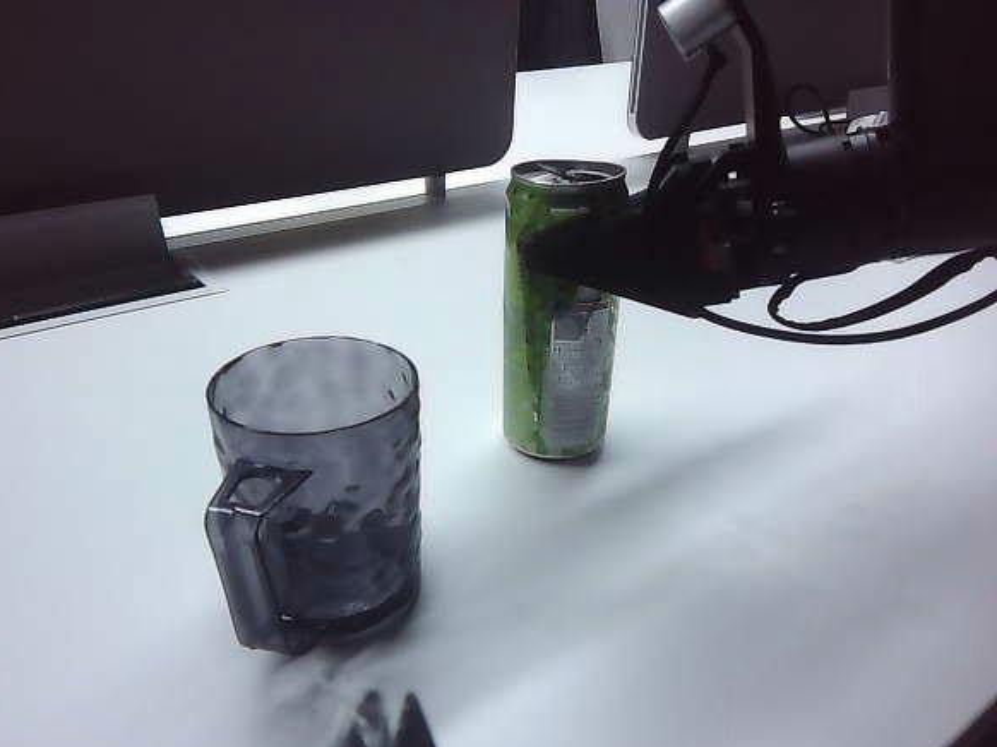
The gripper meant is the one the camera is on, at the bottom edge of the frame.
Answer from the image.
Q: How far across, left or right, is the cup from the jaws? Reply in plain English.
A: Laterally, the cup lies away from the gripper tips by 4.3 centimeters left.
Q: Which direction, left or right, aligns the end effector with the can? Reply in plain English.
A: The can lies to the gripper's right.
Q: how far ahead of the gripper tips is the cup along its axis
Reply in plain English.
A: Depth-wise, along the approach, the cup lies in front of the fingers by 14.7 centimeters.
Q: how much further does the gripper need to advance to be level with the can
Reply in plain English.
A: For the fingertips to be even with the can, the arm must advance 27.1 centimeters.
